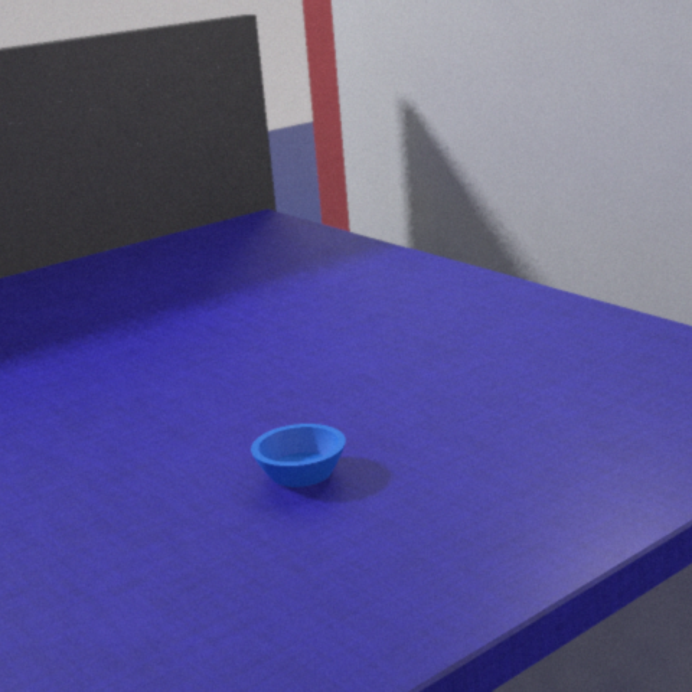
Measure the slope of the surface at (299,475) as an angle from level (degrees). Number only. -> 64
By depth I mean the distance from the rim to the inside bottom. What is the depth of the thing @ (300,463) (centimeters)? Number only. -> 1.5
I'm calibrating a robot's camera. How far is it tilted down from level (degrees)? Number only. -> 21
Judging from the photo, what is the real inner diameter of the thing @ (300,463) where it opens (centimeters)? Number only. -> 5.1
